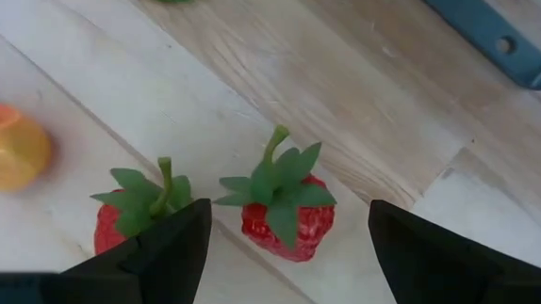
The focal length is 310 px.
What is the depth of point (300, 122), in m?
0.123
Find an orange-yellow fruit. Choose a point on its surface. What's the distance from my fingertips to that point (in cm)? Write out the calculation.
Where the fingertips would meet: pixel (292, 210), depth ≈ 10.9 cm
Orange-yellow fruit: pixel (0, 147), depth ≈ 9.9 cm
Ahead = object depth - fingertip depth = 9.9 - 10.9 = -1.0 cm
Right of the fingertips ≈ -9.6 cm
Down from the fingertips ≈ -2.2 cm
Straight-line distance = sqrt(ahead^2 + right^2 + down^2) = sqrt((-1.0)^2 + (-9.6)^2 + (-2.2)^2) = 9.9 cm
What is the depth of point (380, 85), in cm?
12.3
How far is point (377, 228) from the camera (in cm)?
9.9
